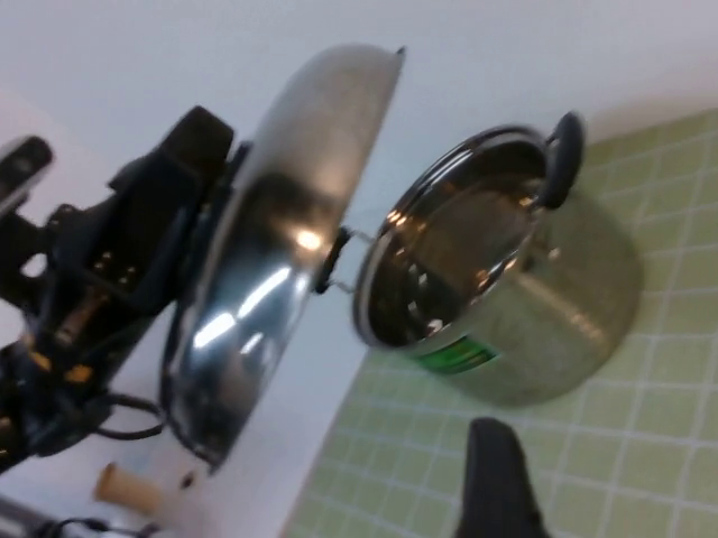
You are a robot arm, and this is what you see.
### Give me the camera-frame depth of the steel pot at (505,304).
483 mm

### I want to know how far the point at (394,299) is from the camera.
641 mm

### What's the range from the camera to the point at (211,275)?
260 mm

